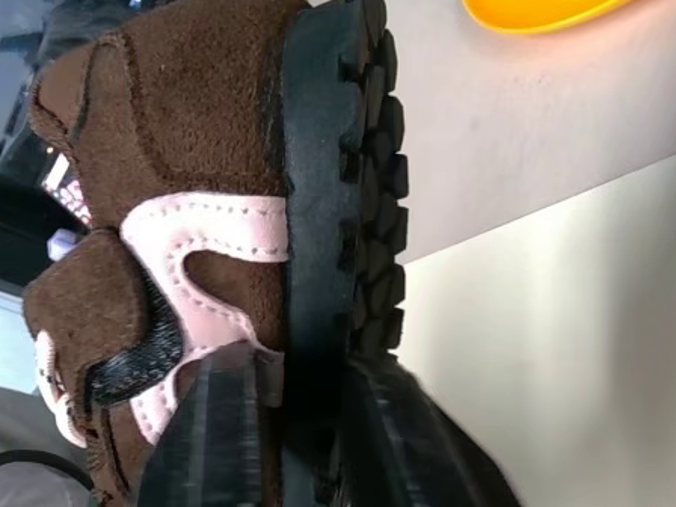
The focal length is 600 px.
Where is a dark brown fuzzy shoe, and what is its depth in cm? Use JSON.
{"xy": [228, 129], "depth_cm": 10.5}
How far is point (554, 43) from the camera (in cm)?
27.1
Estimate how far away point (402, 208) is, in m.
0.119
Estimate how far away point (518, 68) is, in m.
0.286
